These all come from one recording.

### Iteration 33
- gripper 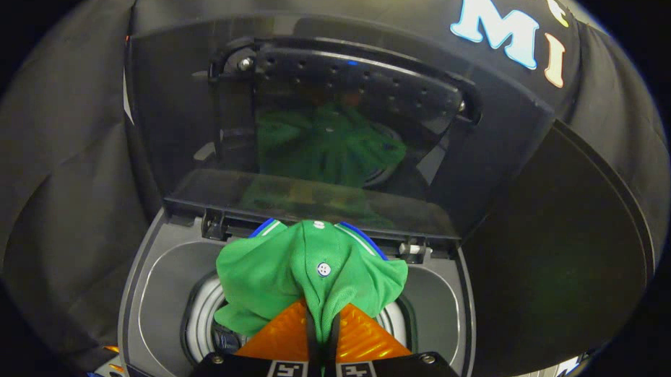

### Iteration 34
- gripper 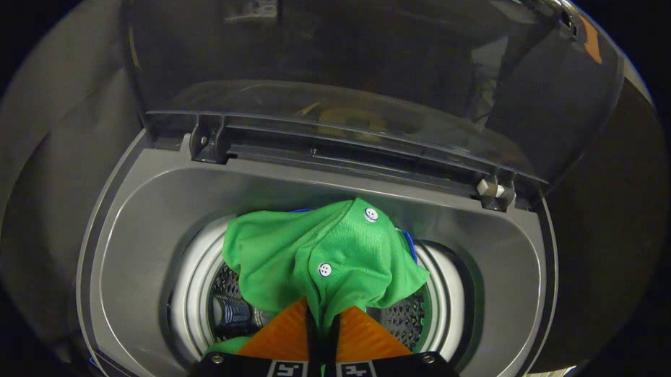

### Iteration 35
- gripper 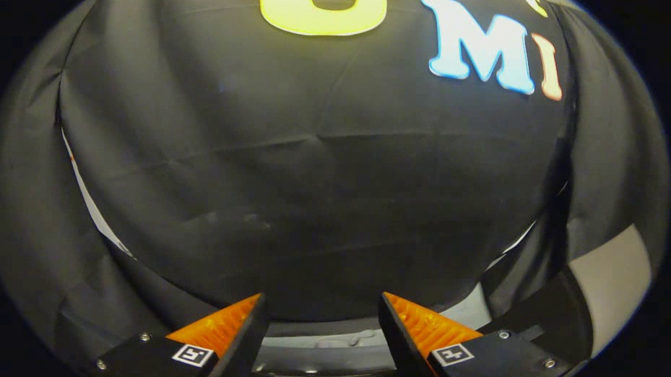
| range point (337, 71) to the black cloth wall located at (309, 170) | 27.9 cm |
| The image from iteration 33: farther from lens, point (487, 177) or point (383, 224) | point (383, 224) |
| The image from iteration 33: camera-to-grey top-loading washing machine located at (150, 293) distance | 16.0 cm |
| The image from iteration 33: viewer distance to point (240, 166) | 20.0 cm |
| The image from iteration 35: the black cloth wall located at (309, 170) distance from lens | 56.8 cm |
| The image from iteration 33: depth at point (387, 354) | 7.0 cm |
